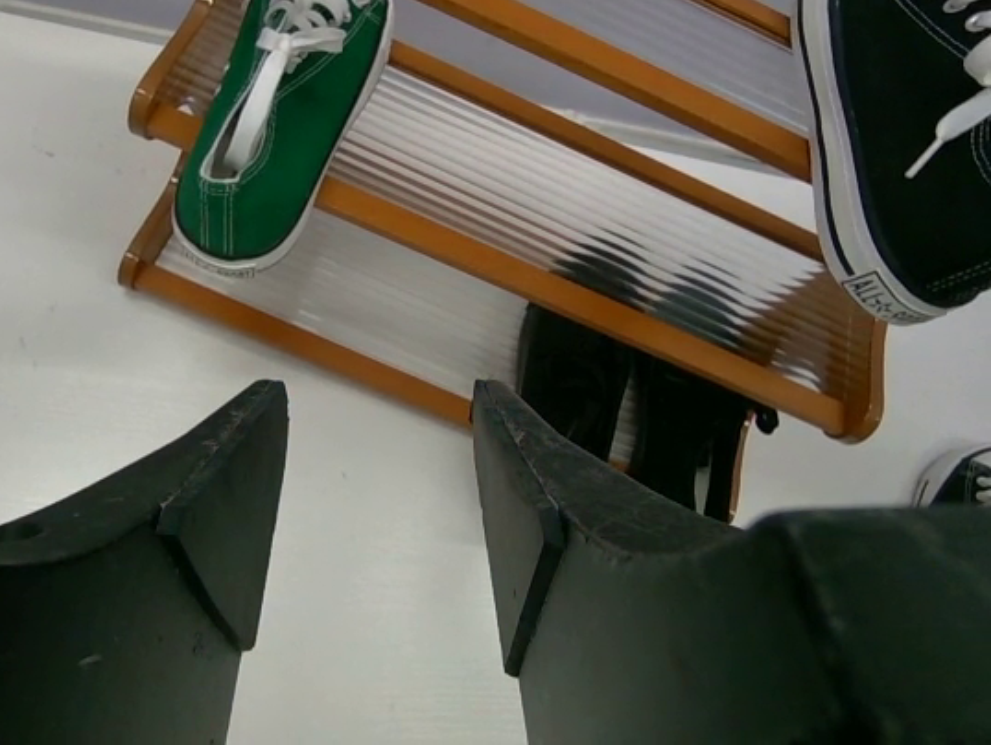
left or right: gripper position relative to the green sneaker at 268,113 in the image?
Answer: right
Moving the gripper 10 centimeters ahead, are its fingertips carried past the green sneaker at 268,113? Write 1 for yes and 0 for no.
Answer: 0
